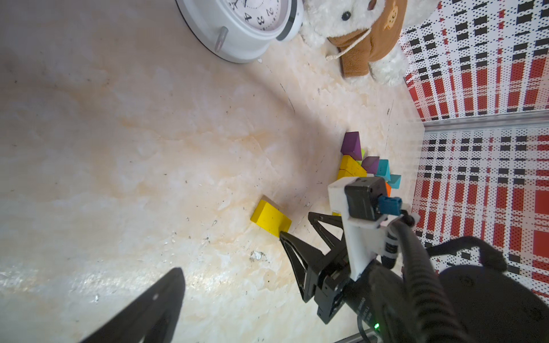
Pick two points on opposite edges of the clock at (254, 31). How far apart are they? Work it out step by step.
Physical size ~ 11.9 cm
Edge pixels: (192, 31), (298, 31)
Apparent size = 298 - 192 = 106 px
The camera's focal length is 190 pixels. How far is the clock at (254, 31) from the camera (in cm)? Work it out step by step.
Depth = focal length * physical size / apparent size = 190 * 11.9 / 106 = 21.3 cm
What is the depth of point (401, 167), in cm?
64.0
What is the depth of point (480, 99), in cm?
64.4
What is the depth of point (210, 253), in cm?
22.3
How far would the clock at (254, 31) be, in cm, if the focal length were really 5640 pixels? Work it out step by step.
Depth = focal length * physical size / apparent size = 5640 * 11.9 / 106 = 633.2 cm
